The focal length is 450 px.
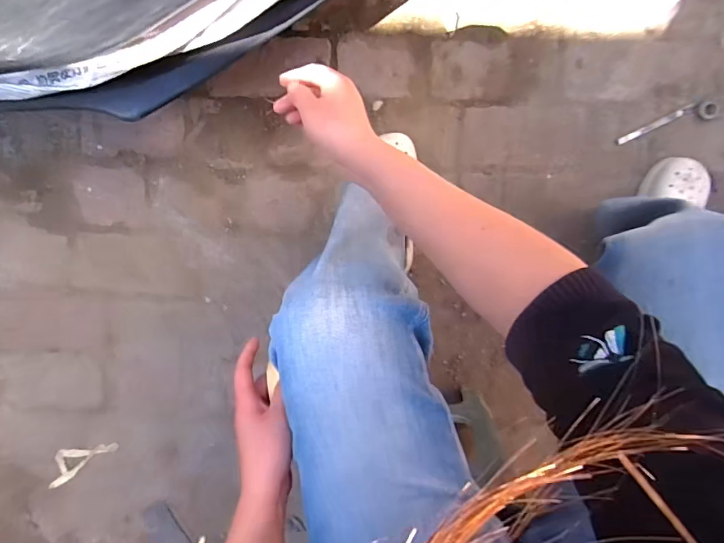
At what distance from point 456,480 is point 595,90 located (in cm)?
71.7

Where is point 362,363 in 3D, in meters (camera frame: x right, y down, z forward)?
(0.000, 0.072, 0.352)

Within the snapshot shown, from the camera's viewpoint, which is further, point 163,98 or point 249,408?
point 163,98

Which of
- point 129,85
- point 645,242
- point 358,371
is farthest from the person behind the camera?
point 129,85

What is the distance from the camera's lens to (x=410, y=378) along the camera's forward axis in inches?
15.29

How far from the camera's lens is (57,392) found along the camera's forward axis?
0.838 meters

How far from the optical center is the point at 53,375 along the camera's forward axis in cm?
83.4

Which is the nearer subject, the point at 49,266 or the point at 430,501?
the point at 430,501

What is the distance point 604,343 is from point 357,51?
27.12 inches

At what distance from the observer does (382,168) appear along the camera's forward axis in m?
0.368

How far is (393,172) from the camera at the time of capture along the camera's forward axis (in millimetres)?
364

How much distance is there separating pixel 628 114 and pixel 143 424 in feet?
3.446

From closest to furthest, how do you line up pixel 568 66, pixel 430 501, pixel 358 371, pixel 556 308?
1. pixel 556 308
2. pixel 358 371
3. pixel 430 501
4. pixel 568 66

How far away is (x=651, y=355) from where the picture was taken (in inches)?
9.99

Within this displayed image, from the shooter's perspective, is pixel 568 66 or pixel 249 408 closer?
pixel 249 408

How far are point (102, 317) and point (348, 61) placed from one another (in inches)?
25.73

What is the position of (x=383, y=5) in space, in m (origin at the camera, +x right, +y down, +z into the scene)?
(0.036, -0.461, 0.782)

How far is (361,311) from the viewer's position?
36.5cm

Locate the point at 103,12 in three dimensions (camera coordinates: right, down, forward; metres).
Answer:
(-0.232, -0.231, 0.392)

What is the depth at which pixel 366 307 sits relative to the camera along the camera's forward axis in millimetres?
369

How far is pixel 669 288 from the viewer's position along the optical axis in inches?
16.04

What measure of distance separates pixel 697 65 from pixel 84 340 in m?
1.204

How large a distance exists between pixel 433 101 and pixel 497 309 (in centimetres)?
57.6
